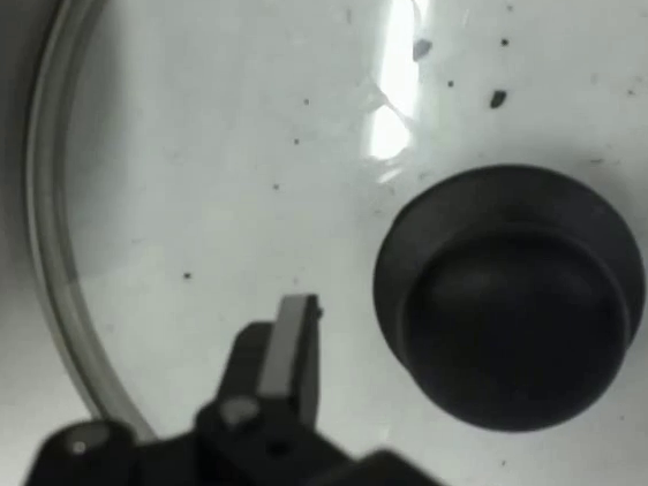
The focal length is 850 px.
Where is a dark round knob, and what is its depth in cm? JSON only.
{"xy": [506, 262], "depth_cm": 18.1}
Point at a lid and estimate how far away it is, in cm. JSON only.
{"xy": [567, 83], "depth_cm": 20.9}
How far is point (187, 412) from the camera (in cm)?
25.3
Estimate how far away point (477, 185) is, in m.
0.208
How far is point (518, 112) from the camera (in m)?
0.213
